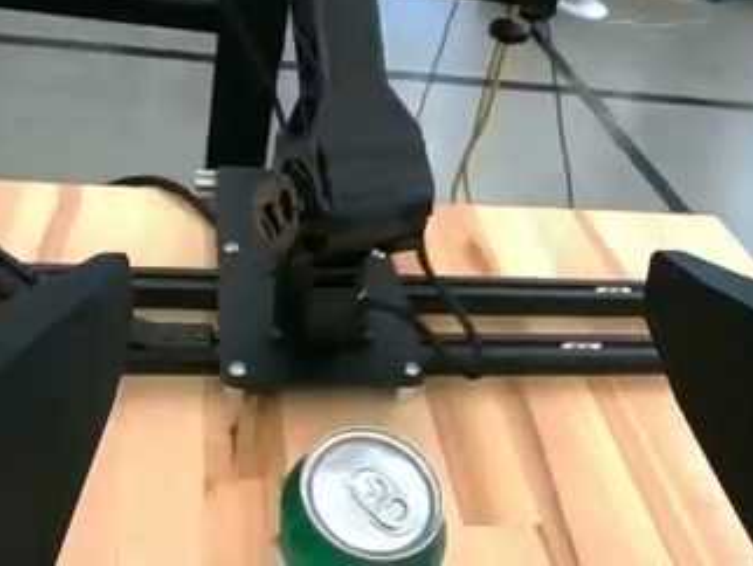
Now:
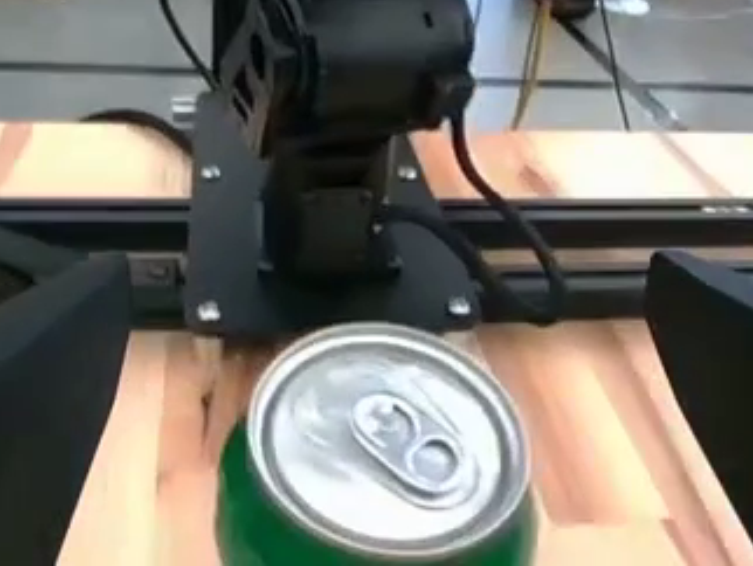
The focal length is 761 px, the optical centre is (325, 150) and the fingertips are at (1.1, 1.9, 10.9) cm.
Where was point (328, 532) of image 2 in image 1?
[342, 545]
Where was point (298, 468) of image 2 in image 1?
[327, 512]
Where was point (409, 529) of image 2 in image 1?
[382, 546]
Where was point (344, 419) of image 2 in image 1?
[350, 485]
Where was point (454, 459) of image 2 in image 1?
[406, 509]
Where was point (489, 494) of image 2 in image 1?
[422, 527]
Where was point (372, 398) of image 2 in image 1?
[365, 473]
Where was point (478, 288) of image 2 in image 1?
[427, 352]
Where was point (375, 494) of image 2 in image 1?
[365, 526]
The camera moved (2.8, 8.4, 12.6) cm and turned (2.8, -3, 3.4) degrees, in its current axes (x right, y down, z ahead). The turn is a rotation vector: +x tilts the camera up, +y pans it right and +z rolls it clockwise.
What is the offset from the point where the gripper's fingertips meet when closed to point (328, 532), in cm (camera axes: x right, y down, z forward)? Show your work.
Same point in image 1: (342, 545)
Lens distortion: small
Without the rotation = (342, 545) rotated by (-2.8, 3, -3.4) degrees = (408, 592)
Shift in x = 408 - 328 = 80 px
Pixels from centre = 408 - 325 = 83 px
Depth = (focal length * move right - pixels from centre * move ahead) / shift = (761 * 2.8 - 83 * 12.6) / 80 = (2130.8 - 1045.8) / 80 = 1085 / 80 = 13.6 cm
Right of the camera = (x - centre x) * depth / focal length = (328 - 325) * 13.6 / 761 = 0.1 cm
Down from the camera = (y - centre y) * depth / focal length = (532 - 150) * 13.6 / 761 = 6.8 cm
From the fingertips = (right, down, depth) - fingertips = (0.1, 6.8, 13.6) - (1.1, 1.9, 10.9) = (-1.0, 4.9, 2.7) cm
Is that point where the fingertips would close? no
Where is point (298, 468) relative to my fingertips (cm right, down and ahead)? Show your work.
Same point in image 1: (327, 512)
Lens distortion: small
Without the rotation = (327, 512) rotated by (-2.8, 3, -3.4) degrees = (391, 558)
Shift in x = 391 - 298 = 93 px
Pixels from centre = 391 - 325 = 66 px
Depth = (focal length * move right - pixels from centre * move ahead) / shift = (761 * 2.8 - 66 * 12.6) / 93 = (2130.8 - 831.6) / 93 = 1299.2 / 93 = 14.0 cm
Right of the camera = (x - centre x) * depth / focal length = (298 - 325) * 14.0 / 761 = -0.5 cm
Down from the camera = (y - centre y) * depth / focal length = (468 - 150) * 14.0 / 761 = 5.9 cm
From the fingertips = (right, down, depth) - fingertips = (-0.5, 5.9, 14.0) - (1.1, 1.9, 10.9) = (-1.6, 4.0, 3.1) cm
Is that point where the fingertips would close? no
